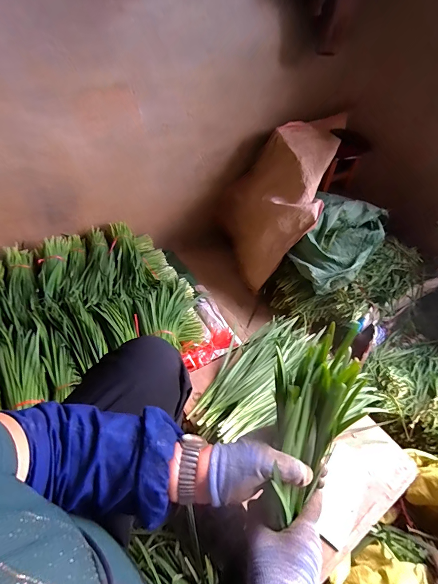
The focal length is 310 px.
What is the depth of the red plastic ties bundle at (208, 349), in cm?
79.8
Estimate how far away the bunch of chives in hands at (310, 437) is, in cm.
36.6
